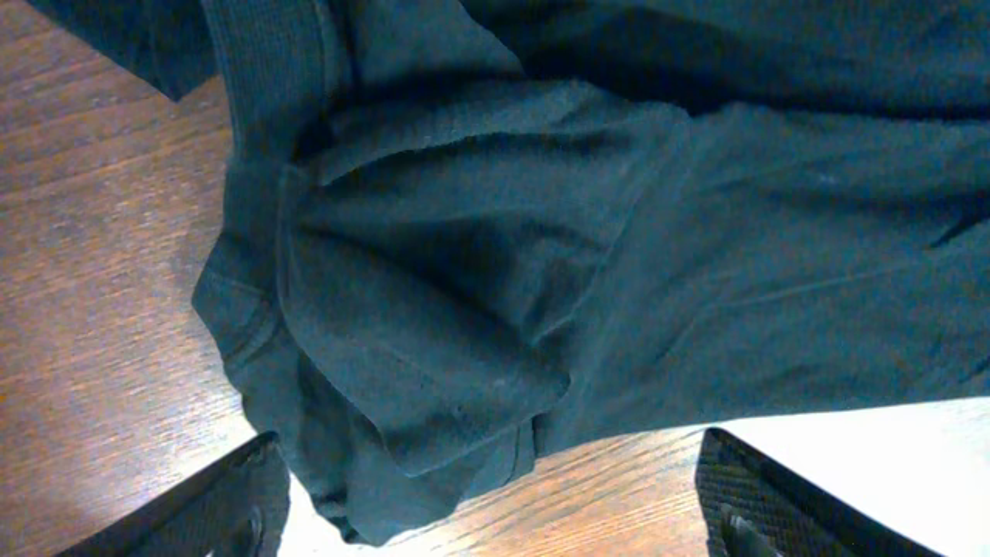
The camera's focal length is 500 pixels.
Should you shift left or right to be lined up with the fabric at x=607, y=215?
right

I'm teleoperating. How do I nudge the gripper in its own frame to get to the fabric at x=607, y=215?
3.3 cm right, then 2.4 cm up, then 7.1 cm forward

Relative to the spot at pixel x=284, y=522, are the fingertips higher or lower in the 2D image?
higher

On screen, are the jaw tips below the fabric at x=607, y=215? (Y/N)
Y

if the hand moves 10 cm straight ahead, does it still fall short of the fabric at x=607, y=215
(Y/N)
N

